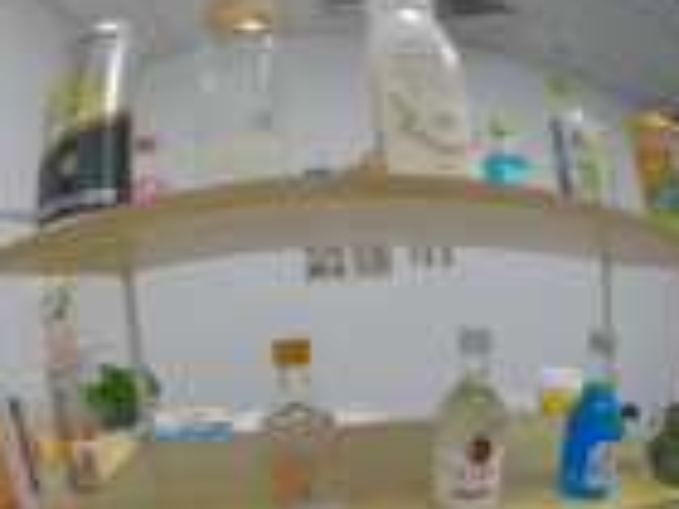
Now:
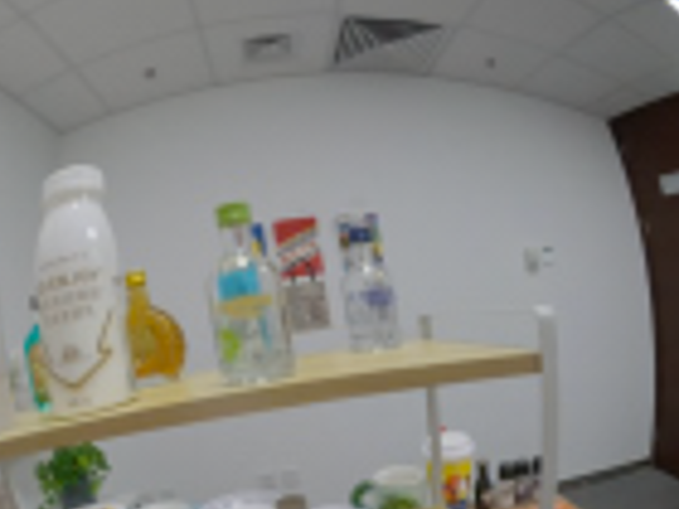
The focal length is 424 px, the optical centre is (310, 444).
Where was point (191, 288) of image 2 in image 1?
hidden
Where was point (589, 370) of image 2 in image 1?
[631, 353]
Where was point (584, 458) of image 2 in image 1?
hidden
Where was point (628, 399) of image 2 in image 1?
[663, 387]
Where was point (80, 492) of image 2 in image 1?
[131, 415]
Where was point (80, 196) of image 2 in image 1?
[424, 14]
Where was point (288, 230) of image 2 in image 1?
hidden
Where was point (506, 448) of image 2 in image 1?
hidden
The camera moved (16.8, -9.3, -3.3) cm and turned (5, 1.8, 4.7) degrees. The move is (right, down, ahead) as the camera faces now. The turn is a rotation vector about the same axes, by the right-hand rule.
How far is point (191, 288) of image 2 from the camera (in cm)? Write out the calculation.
In image 1: hidden, so can't triangulate
Depth by eye ≈ 185.8 cm
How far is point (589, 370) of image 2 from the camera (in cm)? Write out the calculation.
In image 1: (631, 353)
Lens distortion: too large to triangulate
Depth by eye ≈ 209.1 cm
